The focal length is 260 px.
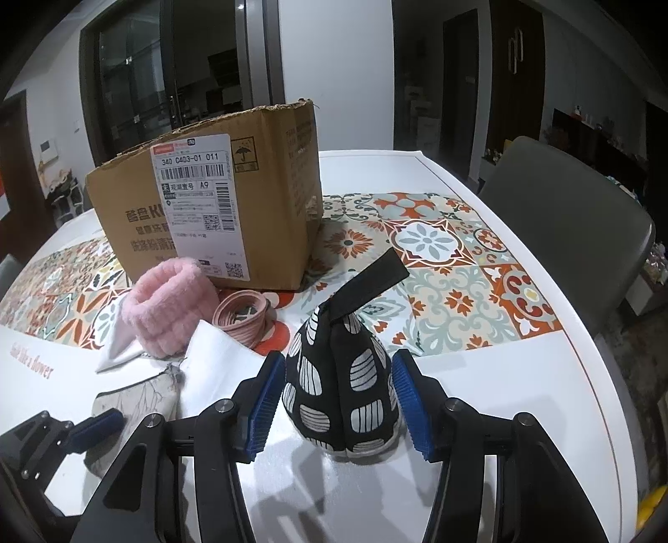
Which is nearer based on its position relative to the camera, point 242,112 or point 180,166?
point 242,112

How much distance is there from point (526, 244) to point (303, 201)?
337mm

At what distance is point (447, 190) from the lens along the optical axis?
1.280ft

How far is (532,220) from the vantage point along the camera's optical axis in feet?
1.00

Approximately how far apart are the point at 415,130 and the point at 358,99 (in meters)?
2.32

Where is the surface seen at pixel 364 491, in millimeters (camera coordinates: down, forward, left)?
(112, 109, -15)

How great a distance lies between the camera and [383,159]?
52.7 centimetres

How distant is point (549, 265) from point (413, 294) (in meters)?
0.24

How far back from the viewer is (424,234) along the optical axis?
28.8 centimetres

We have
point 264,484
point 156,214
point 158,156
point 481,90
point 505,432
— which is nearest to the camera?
point 505,432

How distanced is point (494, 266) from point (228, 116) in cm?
27.6

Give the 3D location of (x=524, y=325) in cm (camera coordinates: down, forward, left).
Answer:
(3.3, 18.2, -16.5)

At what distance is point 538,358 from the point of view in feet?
0.52

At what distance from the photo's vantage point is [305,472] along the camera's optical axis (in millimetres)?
118

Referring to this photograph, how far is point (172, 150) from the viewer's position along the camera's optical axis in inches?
5.33

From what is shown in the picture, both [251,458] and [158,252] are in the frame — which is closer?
[251,458]

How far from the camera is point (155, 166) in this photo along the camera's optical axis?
0.468 ft
